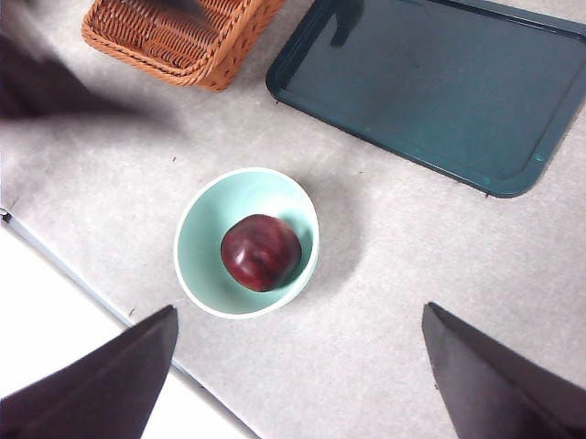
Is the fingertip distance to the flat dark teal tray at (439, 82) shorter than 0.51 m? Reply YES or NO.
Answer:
YES.
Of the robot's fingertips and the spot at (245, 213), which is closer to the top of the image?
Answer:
The spot at (245, 213).
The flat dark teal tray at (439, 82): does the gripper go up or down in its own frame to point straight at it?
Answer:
Up.
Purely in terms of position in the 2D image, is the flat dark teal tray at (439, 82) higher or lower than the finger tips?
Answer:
Higher.
